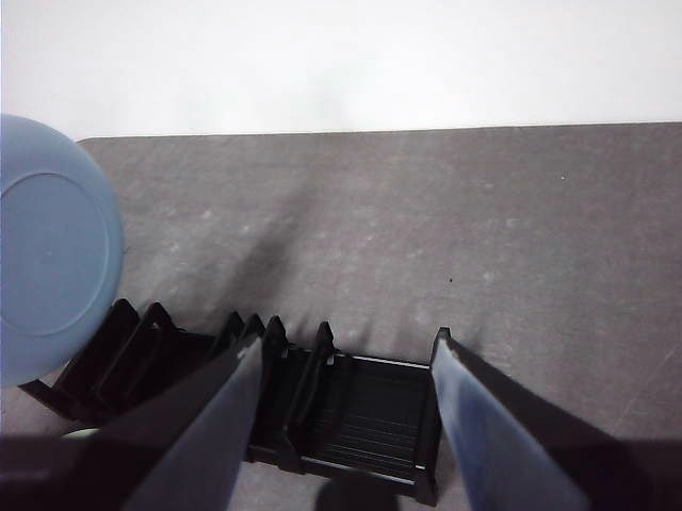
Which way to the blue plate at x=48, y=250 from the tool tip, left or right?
Left.
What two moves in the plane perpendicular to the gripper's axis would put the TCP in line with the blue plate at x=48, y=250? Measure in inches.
9 inches to the left; 2 inches down.
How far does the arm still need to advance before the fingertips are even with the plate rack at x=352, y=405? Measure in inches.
10 inches.
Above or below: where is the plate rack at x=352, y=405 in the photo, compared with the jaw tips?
Below.
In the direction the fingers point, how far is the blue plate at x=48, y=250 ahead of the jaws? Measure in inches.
8 inches.
